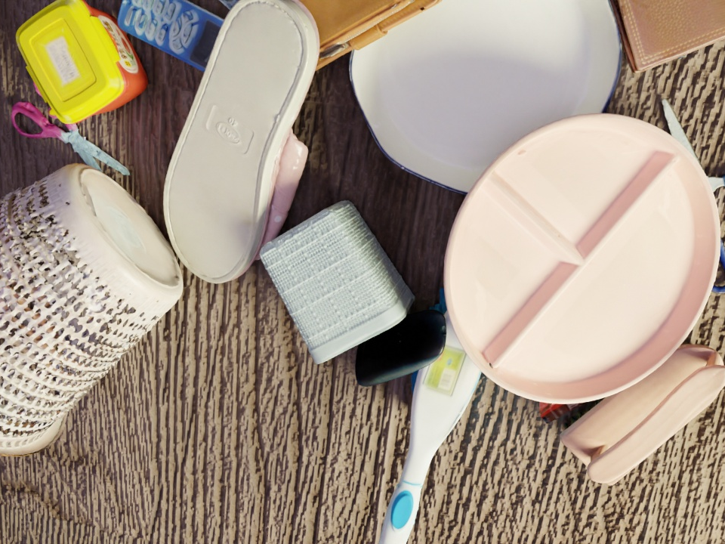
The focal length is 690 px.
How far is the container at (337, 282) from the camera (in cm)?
61.0
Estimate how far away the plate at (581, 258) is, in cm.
54.4
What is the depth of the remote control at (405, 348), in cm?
60.6
